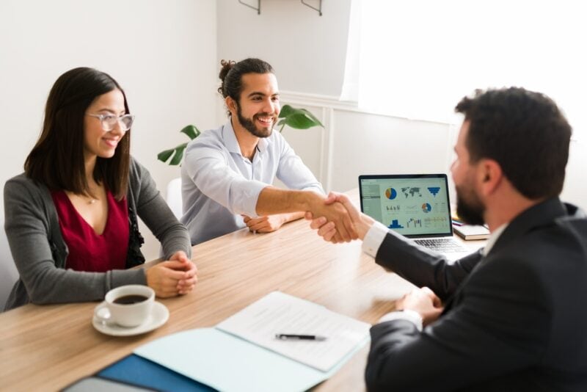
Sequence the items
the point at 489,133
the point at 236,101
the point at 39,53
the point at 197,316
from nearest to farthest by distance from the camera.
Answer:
the point at 489,133, the point at 197,316, the point at 236,101, the point at 39,53

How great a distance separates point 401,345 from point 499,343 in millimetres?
190

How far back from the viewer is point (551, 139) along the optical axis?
0.87 m

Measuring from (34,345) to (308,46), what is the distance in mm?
2713

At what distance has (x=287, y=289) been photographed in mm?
1377

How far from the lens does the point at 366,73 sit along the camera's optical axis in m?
3.05

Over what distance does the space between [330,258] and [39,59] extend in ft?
6.65

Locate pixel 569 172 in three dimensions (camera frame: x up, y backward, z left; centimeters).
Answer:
(12, -260, -141)

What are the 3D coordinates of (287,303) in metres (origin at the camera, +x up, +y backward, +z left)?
(-0.27, -1.28, 0.02)

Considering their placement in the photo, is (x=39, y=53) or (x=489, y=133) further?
(x=39, y=53)

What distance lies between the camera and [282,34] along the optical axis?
3459 mm

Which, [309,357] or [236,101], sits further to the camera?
[236,101]

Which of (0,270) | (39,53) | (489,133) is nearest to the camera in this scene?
(489,133)

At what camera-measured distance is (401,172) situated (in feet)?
10.4

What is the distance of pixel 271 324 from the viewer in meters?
1.17

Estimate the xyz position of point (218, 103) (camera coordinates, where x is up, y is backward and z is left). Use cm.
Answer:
(71, -388, 57)

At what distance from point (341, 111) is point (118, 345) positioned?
98.1 inches

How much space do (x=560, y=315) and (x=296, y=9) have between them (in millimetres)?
2963

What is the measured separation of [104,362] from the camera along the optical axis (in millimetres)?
1011

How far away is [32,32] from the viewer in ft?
8.64

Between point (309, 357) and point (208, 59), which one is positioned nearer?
point (309, 357)

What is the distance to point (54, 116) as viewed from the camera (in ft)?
4.79

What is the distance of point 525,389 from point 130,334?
77cm
